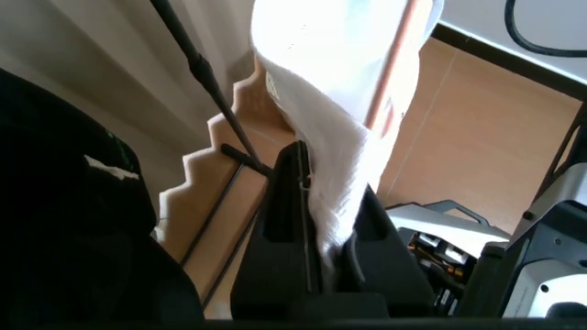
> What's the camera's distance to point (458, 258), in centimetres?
103.6cm
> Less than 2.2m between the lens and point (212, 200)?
yes
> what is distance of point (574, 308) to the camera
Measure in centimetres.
31.6cm
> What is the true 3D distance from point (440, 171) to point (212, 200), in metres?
0.977m
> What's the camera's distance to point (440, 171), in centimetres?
126.6cm
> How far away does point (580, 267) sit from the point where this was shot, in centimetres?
33.7cm
